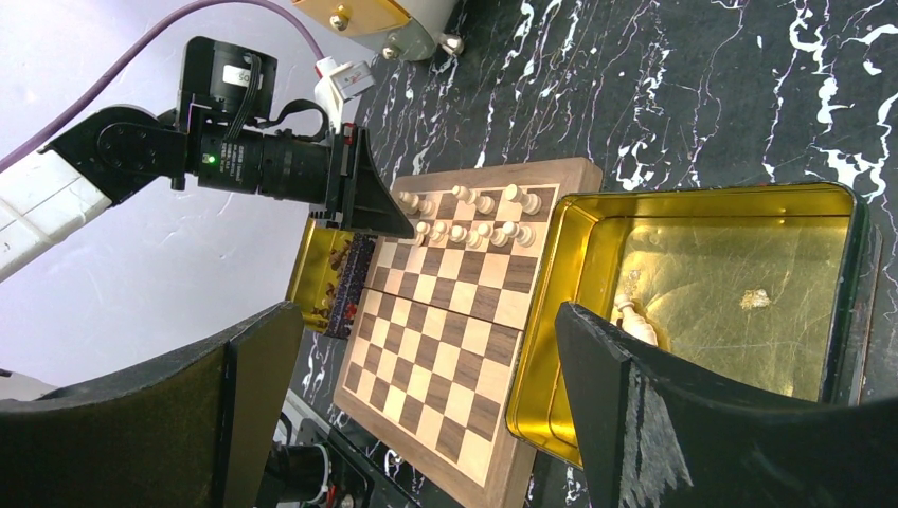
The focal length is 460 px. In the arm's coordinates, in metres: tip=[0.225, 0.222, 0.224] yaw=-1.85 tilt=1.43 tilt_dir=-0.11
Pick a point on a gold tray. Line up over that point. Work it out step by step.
Gold tray: at (721, 256)
Going straight down, the gripper lands at: (701, 388)
Offset right in the image: about 0.032 m
Offset up in the image: about 0.075 m
Image right, in the arm's axes = (cos(yaw), sin(yaw)) = (cos(-1.85), sin(-1.85)) = (-0.276, -0.961)
Image up, in the arm's axes = (-sin(yaw), cos(yaw)) = (0.961, -0.276)
Move = offset right * image right + offset up * image up = 0.032 * (-0.276, -0.961) + 0.075 * (0.961, -0.276) = (0.063, -0.051) m
Goal = tip + move = (0.225, 0.222) + (0.063, -0.051) = (0.288, 0.171) m
Distance to move = sqrt(0.063^2 + (-0.051)^2) = 0.081 m
Already lined up (within 0.02 m)? 0.081 >= 0.02, so no
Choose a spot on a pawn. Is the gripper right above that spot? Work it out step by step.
Pawn: at (528, 200)
Going straight down, the gripper lands at: (701, 388)
Offset right in the image: about -0.081 m
Offset up in the image: about 0.160 m
Image right, in the arm's axes = (cos(yaw), sin(yaw)) = (cos(-1.85), sin(-1.85)) = (-0.276, -0.961)
Image up, in the arm's axes = (-sin(yaw), cos(yaw)) = (0.961, -0.276)
Move = offset right * image right + offset up * image up = -0.081 * (-0.276, -0.961) + 0.160 * (0.961, -0.276) = (0.176, 0.034) m
Goal = tip + move = (0.225, 0.222) + (0.176, 0.034) = (0.401, 0.256) m
Distance to move = sqrt(0.176^2 + 0.034^2) = 0.179 m
Lined up (within 0.02 m)? 0.179 >= 0.02, so no
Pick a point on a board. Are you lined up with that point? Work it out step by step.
Board: at (447, 295)
Going straight down, the gripper lands at: (701, 388)
Offset right in the image: about -0.197 m
Offset up in the image: about 0.117 m
Image right, in the arm's axes = (cos(yaw), sin(yaw)) = (cos(-1.85), sin(-1.85)) = (-0.276, -0.961)
Image up, in the arm's axes = (-sin(yaw), cos(yaw)) = (0.961, -0.276)
Move = offset right * image right + offset up * image up = -0.197 * (-0.276, -0.961) + 0.117 * (0.961, -0.276) = (0.167, 0.157) m
Goal = tip + move = (0.225, 0.222) + (0.167, 0.157) = (0.392, 0.379) m
Distance to move = sqrt(0.167^2 + 0.157^2) = 0.229 m
Lined up (within 0.02 m)? 0.229 >= 0.02, so no
